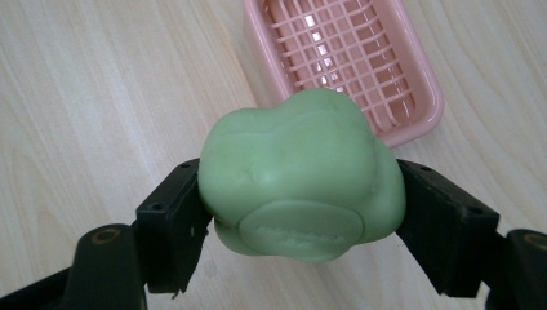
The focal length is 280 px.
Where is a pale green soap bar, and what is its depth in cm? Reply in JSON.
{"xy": [299, 175], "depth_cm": 6.6}
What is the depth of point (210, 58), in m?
0.187
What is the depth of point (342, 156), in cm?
6.5
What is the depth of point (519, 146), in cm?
18.5
